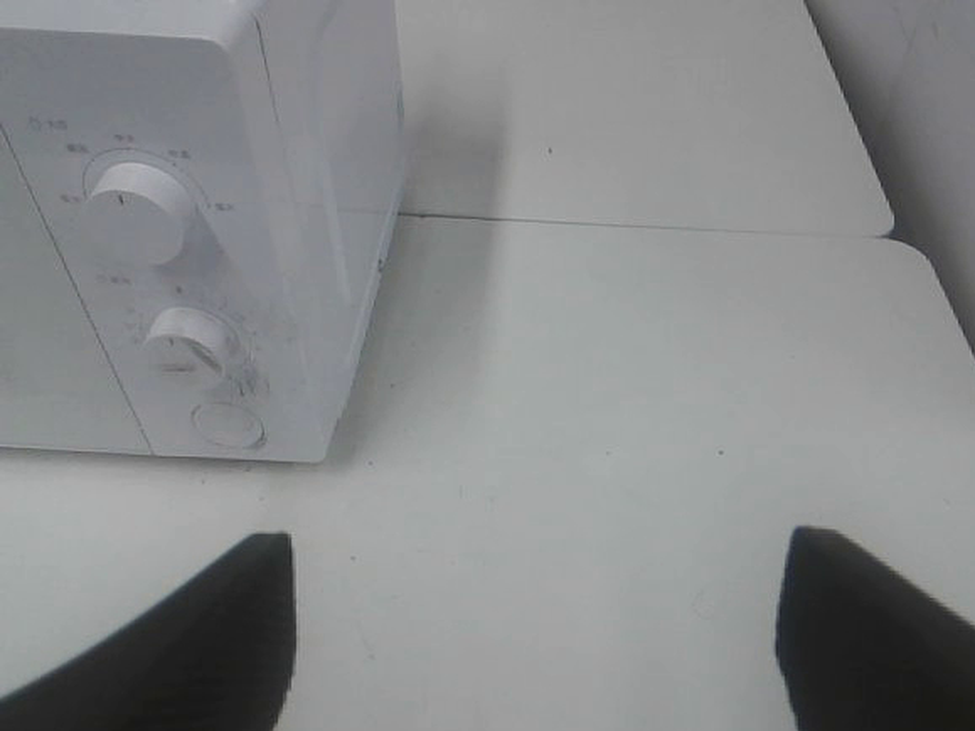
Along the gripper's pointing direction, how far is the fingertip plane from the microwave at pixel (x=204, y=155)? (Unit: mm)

roughly 227 mm

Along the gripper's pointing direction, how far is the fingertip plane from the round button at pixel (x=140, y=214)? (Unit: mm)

roughly 220 mm

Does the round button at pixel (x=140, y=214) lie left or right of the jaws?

left

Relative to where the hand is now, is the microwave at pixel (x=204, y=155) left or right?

left

